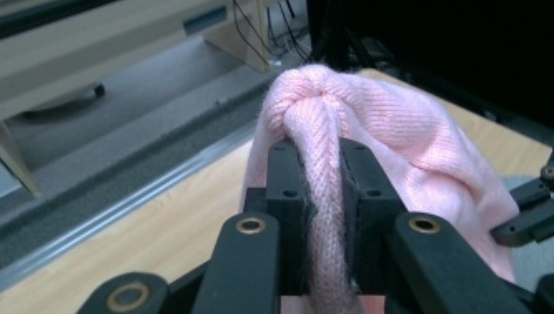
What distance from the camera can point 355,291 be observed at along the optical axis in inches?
3.37

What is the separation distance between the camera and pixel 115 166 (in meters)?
1.452

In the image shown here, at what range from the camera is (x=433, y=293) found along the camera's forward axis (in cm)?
5.5

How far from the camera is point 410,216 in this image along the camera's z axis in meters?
0.073

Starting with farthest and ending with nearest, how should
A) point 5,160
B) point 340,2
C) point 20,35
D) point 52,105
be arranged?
point 52,105, point 340,2, point 5,160, point 20,35

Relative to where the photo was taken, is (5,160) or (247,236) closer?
(247,236)

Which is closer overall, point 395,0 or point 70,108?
point 395,0

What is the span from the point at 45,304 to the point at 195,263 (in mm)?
184

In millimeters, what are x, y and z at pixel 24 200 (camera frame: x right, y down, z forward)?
(-947, 162, 1355)

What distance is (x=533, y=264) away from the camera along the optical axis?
42.5cm

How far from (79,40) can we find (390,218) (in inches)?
56.04

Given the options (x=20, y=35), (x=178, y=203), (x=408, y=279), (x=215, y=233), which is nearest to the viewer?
(x=408, y=279)

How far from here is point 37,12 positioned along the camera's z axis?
2.719 feet

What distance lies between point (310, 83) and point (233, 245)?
71 millimetres

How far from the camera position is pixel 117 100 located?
70.10 inches

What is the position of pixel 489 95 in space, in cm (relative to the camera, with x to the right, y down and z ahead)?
(84.4, -24.4, 140.9)

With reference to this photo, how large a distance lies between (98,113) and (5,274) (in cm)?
81.2

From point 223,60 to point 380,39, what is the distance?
0.839 metres

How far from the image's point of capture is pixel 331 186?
8.9 centimetres

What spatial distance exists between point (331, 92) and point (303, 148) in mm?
36

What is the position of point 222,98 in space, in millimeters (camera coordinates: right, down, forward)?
(-263, -280, 1729)

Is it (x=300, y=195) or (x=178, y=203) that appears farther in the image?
(x=178, y=203)

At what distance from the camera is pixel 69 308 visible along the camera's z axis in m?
0.440
